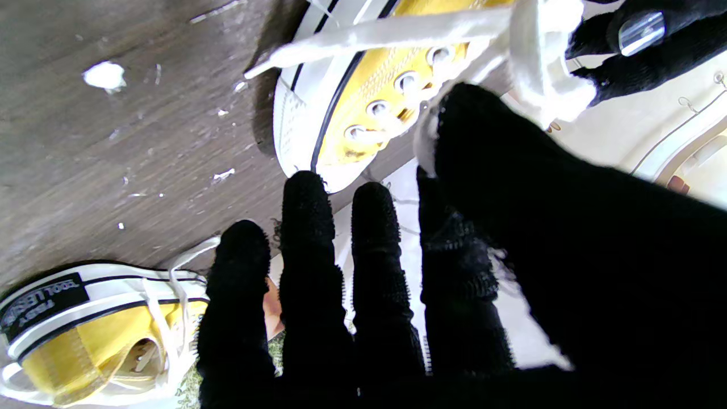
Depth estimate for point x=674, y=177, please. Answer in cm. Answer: 63.1 centimetres
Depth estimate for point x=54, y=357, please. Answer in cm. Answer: 15.5 centimetres
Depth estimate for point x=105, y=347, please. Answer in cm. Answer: 17.0 centimetres
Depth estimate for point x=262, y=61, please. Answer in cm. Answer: 14.0 centimetres
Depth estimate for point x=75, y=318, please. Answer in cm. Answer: 15.9 centimetres
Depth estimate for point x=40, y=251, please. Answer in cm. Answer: 14.6 centimetres
